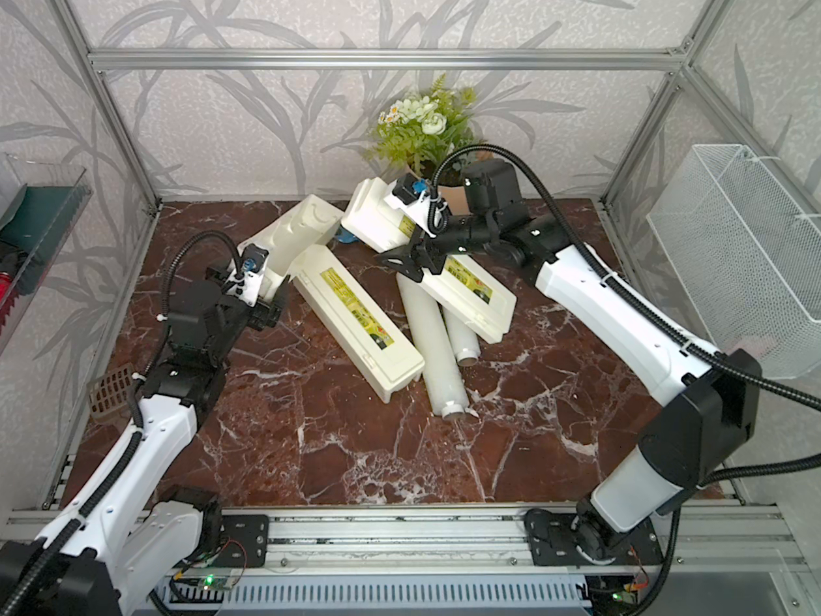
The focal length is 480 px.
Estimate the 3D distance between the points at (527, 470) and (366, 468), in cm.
27.7
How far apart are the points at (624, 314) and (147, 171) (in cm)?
108.9
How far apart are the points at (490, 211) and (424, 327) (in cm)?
40.2
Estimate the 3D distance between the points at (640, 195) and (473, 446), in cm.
74.2
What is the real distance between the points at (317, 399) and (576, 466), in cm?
46.9
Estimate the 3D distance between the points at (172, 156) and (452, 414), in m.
0.865
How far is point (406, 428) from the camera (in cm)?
86.5
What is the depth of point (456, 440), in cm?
85.4
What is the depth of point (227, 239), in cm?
62.0
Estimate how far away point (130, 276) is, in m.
1.139
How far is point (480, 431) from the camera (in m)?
0.863
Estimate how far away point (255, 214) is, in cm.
120.6
